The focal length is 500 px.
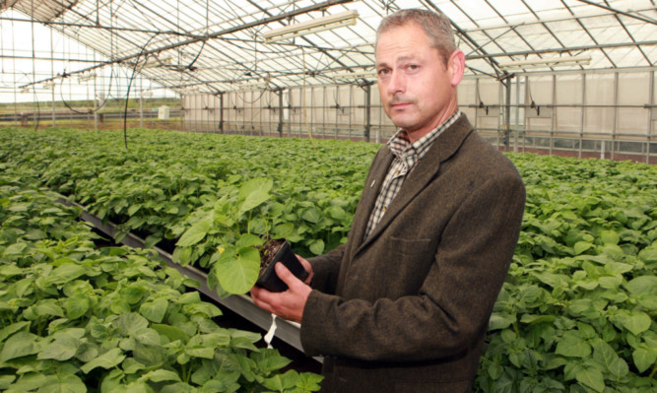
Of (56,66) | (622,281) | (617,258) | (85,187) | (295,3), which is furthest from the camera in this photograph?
(56,66)

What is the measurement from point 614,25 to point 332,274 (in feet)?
43.4

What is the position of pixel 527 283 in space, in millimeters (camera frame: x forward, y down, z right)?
(2221, 383, 879)

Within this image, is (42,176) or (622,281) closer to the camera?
(622,281)

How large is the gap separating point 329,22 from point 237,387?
316 inches

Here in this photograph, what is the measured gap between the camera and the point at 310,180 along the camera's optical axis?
4.52m

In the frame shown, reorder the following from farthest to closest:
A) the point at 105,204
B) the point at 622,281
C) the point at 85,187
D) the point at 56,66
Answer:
1. the point at 56,66
2. the point at 85,187
3. the point at 105,204
4. the point at 622,281

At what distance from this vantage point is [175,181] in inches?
164

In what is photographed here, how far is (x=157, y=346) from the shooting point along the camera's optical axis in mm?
1348

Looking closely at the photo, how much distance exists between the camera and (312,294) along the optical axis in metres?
1.29

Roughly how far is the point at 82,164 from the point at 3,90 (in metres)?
25.3

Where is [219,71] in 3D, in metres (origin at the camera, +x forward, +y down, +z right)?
(25.38, -6.32, -5.52)

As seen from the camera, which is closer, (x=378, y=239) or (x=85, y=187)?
(x=378, y=239)

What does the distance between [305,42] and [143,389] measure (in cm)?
1748

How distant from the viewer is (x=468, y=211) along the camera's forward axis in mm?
1181

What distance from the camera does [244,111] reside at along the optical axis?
2803 centimetres

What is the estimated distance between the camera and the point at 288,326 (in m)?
2.79

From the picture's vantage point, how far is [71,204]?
5.28 meters

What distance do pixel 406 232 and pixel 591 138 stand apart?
15.4 m

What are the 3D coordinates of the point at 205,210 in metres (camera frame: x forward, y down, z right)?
(3.18, 0.09, -0.78)

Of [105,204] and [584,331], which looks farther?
[105,204]

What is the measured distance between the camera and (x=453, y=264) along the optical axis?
1.16m

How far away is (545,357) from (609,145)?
14512 millimetres
